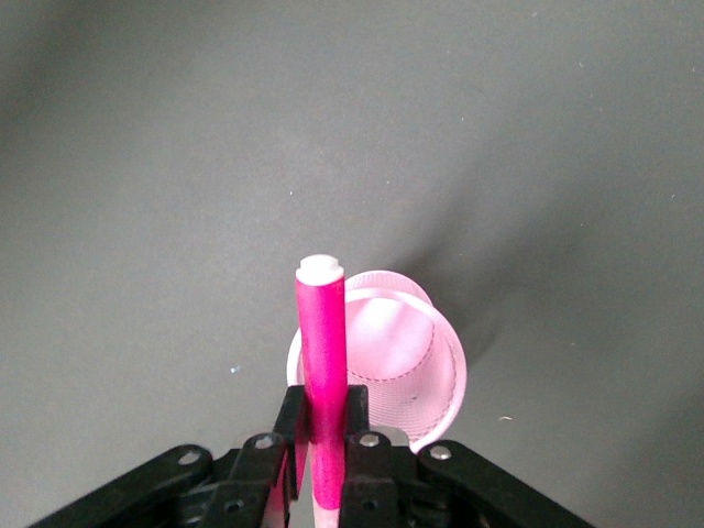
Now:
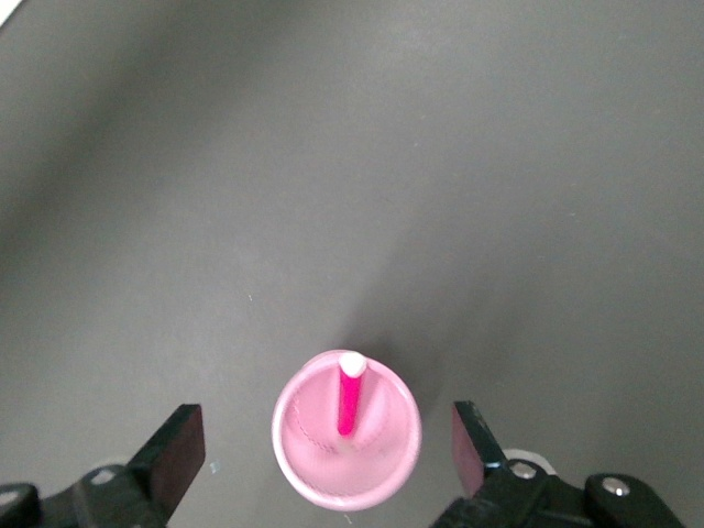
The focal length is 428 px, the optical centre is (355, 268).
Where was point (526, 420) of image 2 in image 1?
[595, 389]
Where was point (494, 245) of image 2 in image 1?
[610, 170]
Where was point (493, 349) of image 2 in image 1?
[575, 301]
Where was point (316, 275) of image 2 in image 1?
[372, 177]
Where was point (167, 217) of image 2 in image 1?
[204, 81]
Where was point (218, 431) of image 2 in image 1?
[241, 336]
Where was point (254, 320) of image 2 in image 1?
[293, 221]
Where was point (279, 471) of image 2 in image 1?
hidden
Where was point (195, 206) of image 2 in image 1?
[236, 70]
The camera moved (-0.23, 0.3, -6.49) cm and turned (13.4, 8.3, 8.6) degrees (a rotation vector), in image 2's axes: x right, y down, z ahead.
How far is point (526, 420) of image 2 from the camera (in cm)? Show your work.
In image 1: (595, 389)
Lens distortion: small
With the camera's turn undone = (595, 389) rotated by (-13.4, -8.3, -8.6) degrees = (558, 458)
Parallax in y = 458 − 420 = 38 px
Pixels from centre = 458 − 268 = 190 px
Depth = (focal length × move down − pixels from centre × move ahead) ÷ parallax = (428 × 0.3 − 190 × (-6.49)) ÷ 38 = (128.4 − (-1233.1)) ÷ 38 = 1361.5 ÷ 38 = 35.8 cm
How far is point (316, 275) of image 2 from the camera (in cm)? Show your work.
In image 1: (372, 177)
Lens distortion: small
With the camera's turn undone = (372, 177) rotated by (-13.4, -8.3, -8.6) degrees = (304, 281)
Parallax in x = 304 − 316 = -12 px
Pixels from centre = 304 − 355 = -51 px
Depth = (focal length × move right − pixels from centre × move ahead) ÷ parallax = (428 × (-0.23) − (-51) × (-6.49)) ÷ (-12) = (-98.44 − 330.99) ÷ (-12) = -429.43 ÷ (-12) = 35.8 cm
